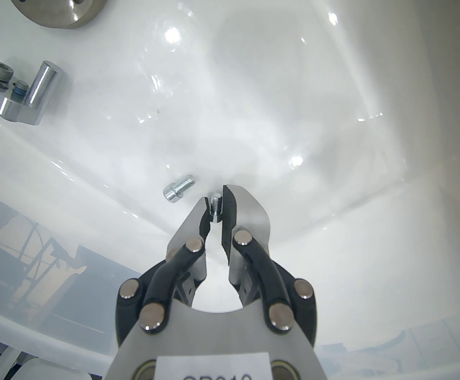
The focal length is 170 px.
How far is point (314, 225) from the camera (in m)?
0.143
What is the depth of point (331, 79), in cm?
8.1
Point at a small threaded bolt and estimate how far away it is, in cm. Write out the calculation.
Position in the image: (216, 197)
Opposite edges: (215, 222), (216, 192)
Size in the image = sqrt((216 - 215)^2 + (222 - 192)^2) = 30 px
Physical size: about 2.2 cm
Distance = focal length * physical size / size in the image = 170 * 2.2 / 30 = 12.5 cm
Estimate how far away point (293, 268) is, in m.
0.185
